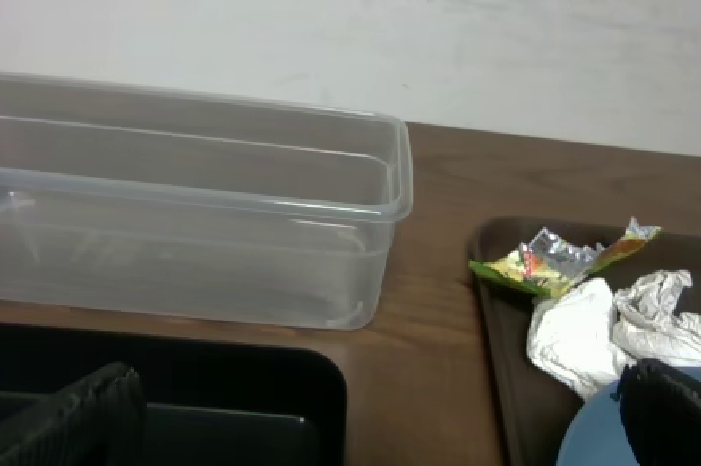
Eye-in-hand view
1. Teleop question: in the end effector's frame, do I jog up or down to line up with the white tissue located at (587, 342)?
down
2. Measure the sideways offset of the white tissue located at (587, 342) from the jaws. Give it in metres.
right by 0.124 m
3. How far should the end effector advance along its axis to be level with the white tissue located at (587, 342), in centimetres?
approx. 16.9 cm
